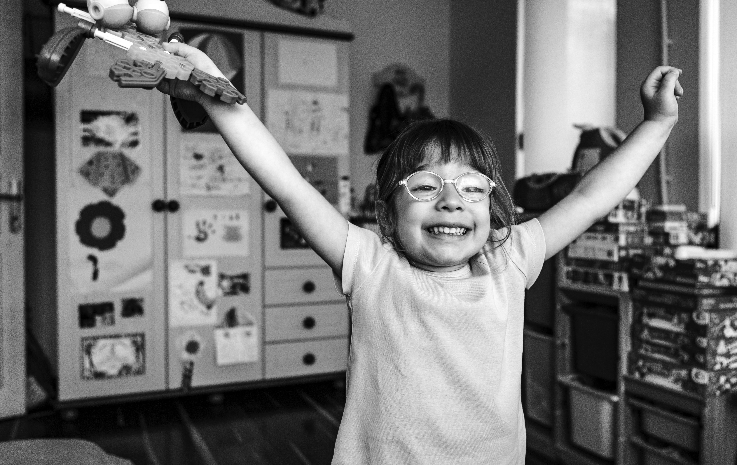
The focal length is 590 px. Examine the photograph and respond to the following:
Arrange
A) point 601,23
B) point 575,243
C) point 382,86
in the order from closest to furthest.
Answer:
1. point 575,243
2. point 601,23
3. point 382,86

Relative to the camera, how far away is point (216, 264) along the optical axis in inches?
107

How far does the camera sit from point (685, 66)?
2.21 meters

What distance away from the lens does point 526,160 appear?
250 centimetres

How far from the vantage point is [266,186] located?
73cm

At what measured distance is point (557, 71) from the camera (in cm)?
237

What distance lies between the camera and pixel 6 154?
97.8 inches

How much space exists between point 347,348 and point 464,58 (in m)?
1.99

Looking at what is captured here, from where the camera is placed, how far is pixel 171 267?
8.69 feet

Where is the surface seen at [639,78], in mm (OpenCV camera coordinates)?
(1136, -644, 2465)

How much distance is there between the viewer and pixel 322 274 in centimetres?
293

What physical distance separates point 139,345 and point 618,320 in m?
1.97

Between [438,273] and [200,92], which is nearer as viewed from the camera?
[200,92]

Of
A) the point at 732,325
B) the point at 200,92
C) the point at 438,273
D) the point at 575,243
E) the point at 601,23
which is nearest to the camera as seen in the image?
the point at 200,92

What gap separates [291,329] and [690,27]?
2.12 m

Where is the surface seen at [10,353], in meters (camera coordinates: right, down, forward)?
(-1.51, 0.51, 2.48)

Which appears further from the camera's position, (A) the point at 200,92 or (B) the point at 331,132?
(B) the point at 331,132

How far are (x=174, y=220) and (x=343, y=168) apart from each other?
84cm

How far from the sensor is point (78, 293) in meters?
2.52

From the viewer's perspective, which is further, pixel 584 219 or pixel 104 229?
pixel 104 229

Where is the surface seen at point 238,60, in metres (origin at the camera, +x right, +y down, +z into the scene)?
(-0.60, -0.79, 2.72)

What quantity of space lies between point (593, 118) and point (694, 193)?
1.62 feet

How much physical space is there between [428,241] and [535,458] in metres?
1.57
